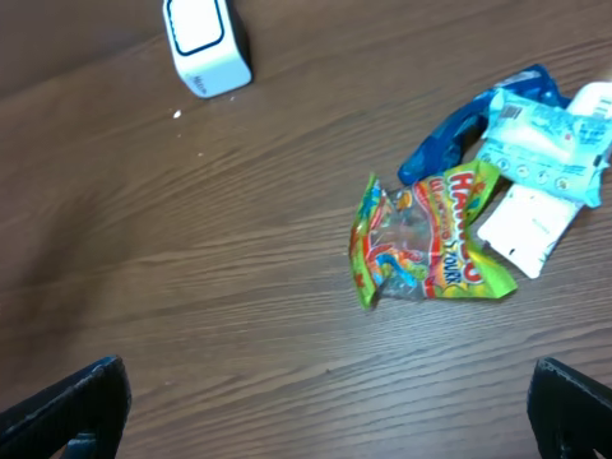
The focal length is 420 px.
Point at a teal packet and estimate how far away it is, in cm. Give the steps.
Pixel: (547, 147)
Opposite edges: (484, 132), (608, 162)
Apparent size = √((608 - 484)² + (162 - 132)²) = 128 px
Physical size ≈ 10.7 cm
Depth = focal length · physical size / apparent size = 420 · 10.7 / 128 = 35.1 cm
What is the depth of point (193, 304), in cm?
49.8
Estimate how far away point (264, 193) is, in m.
0.510
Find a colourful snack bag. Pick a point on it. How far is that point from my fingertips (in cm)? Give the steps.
Where the fingertips would meet: at (325, 379), depth ≈ 9.5 cm
Colourful snack bag: at (420, 260), depth ≈ 39.5 cm
Forward = object depth - fingertip depth = 39.5 - 9.5 = 30.0 cm
Right of the fingertips ≈ 9.0 cm
Down from the fingertips ≈ -0.3 cm
Straight-line distance = √(forward² + right² + down²) = √(30.0² + 9.0² + (-0.3)²) = 31.3 cm
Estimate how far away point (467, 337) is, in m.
0.390
